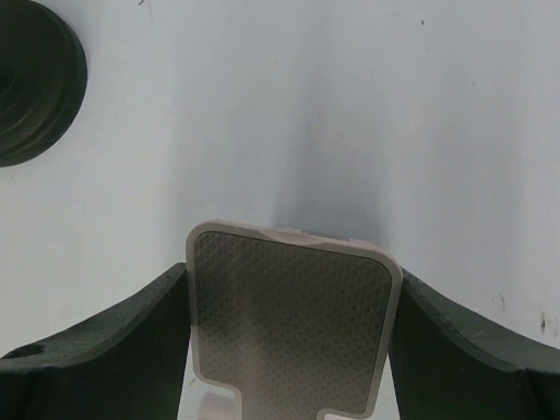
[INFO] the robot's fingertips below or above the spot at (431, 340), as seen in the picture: above
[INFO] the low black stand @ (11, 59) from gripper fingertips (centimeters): 23.9
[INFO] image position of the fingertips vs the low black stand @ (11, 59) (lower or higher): lower
